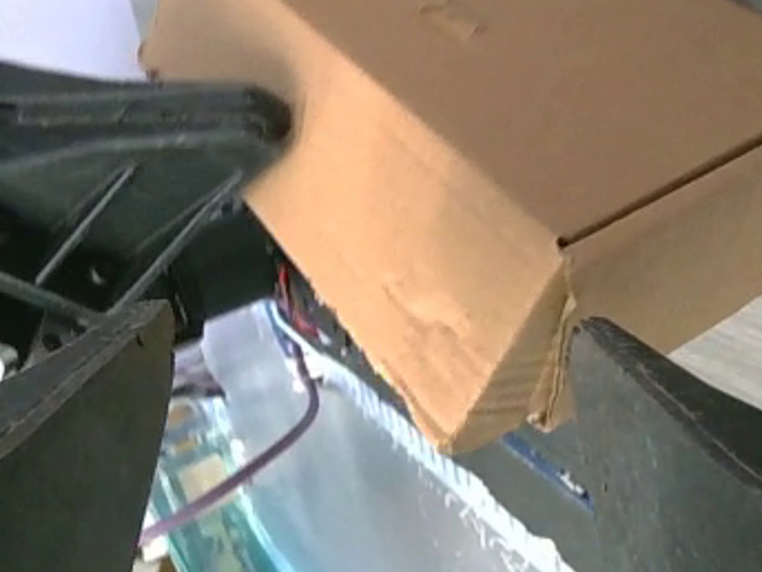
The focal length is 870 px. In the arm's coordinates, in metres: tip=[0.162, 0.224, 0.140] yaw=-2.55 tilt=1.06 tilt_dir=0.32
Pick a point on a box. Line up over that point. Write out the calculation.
Box: pixel (550, 136)
Going straight down, the gripper lands at: (493, 274)
Error right in the image ≈ -0.015 m (measured parallel to the ground, though from here the point appears right of the landing spot)
Error up in the image ≈ 0.015 m
Image right, in the arm's axes = (cos(yaw), sin(yaw)) = (cos(-2.55), sin(-2.55)) = (-0.830, -0.558)
Image up, in the arm's axes = (-sin(yaw), cos(yaw)) = (0.558, -0.830)
Move = error right · image right + error up · image up = -0.015 · (-0.830, -0.558) + 0.015 · (0.558, -0.830) = (0.021, -0.004) m
Target = tip + move = (0.162, 0.224) + (0.021, -0.004) = (0.183, 0.220) m
Distance to move = √(0.021² + (-0.004)²) = 0.021 m
Lined up already (within 0.02 m)? 0.021 ≥ 0.02, so no
